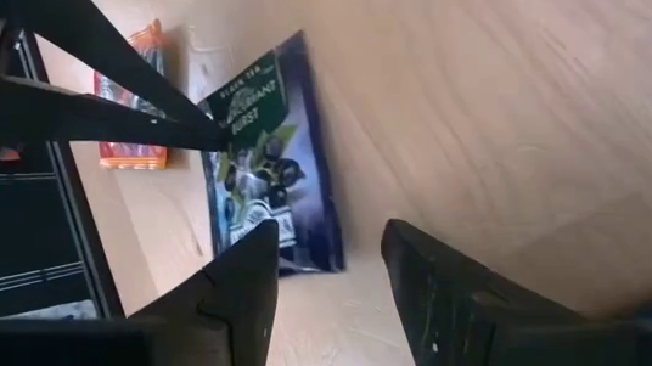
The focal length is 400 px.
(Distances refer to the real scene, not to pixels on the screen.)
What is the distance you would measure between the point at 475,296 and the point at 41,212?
2407mm

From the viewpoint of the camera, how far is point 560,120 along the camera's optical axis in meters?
0.086

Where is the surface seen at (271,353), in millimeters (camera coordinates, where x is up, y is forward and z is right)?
(-63, 146, -20)

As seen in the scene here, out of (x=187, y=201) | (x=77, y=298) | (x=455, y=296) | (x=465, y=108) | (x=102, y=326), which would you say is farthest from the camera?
(x=77, y=298)

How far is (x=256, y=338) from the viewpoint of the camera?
0.209ft

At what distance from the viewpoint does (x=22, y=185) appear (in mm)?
1971

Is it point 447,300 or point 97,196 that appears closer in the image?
point 447,300

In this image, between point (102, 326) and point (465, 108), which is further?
point (465, 108)

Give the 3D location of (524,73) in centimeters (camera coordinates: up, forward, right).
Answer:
(2.4, 9.0, 4.4)

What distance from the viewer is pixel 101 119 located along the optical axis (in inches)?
4.92

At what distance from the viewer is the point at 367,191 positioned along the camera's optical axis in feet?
0.381

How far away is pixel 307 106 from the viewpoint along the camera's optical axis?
0.125 metres

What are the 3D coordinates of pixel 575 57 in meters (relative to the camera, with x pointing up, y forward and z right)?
(0.026, 0.084, 0.052)

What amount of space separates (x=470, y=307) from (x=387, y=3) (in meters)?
0.081

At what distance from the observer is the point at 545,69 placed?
0.087m

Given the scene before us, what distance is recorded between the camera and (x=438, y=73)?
0.101 metres

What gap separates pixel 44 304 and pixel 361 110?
2087 millimetres

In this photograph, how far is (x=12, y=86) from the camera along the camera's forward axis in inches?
4.15

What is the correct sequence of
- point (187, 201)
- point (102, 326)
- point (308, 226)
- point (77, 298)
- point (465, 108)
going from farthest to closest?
point (77, 298), point (187, 201), point (308, 226), point (465, 108), point (102, 326)

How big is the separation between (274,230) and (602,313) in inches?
2.80

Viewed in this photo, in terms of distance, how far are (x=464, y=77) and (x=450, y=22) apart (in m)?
0.014

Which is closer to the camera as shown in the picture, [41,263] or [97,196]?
[97,196]

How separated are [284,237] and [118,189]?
0.131 meters
